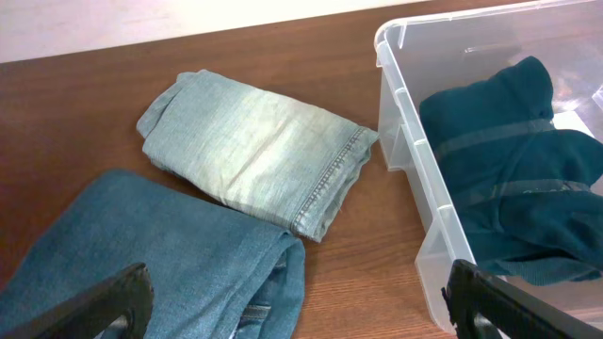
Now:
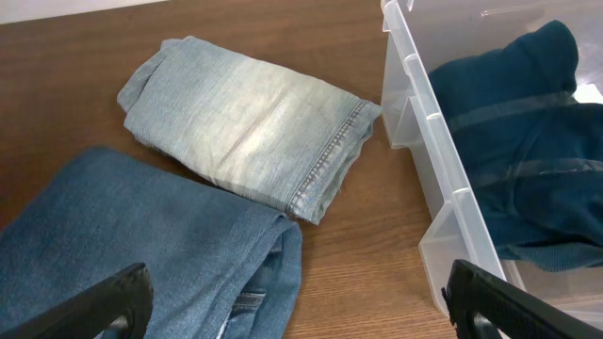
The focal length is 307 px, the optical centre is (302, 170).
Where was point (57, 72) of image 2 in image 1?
[80, 102]
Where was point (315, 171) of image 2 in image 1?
[317, 192]
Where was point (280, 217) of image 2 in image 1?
[284, 234]
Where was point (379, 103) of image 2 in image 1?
[376, 129]
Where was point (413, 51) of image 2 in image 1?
[402, 85]
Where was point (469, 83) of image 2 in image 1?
[457, 111]
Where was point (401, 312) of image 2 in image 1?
[399, 325]
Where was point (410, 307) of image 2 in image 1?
[407, 320]
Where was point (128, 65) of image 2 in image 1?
[145, 95]
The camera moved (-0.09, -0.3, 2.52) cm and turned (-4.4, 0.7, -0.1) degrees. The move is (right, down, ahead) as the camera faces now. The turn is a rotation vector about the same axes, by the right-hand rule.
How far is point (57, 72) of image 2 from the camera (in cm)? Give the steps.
Match in image 1: (80, 102)
Lens distortion: small
With the camera's turn undone = (80, 102) rotated by (4.4, -0.7, 0.1) degrees = (70, 76)
Shift in x = 70 - 57 = 13 px
Pixels from centre = 70 - 302 = -232 px
Depth = (focal length * move right - pixels from centre * move ahead) / shift = (307 * (-0.09) - (-232) * 2.52) / 13 = (-27.63 - (-584.64)) / 13 = 557.01 / 13 = 42.8 cm
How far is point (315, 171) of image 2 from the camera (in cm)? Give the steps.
Match in image 1: (317, 192)
Lens distortion: small
With the camera's turn undone = (317, 192) rotated by (4.4, -0.7, 0.1) degrees = (313, 168)
Shift in y = 168 - 171 = -3 px, too small to triangulate
Depth by eye ~ 27.5 cm
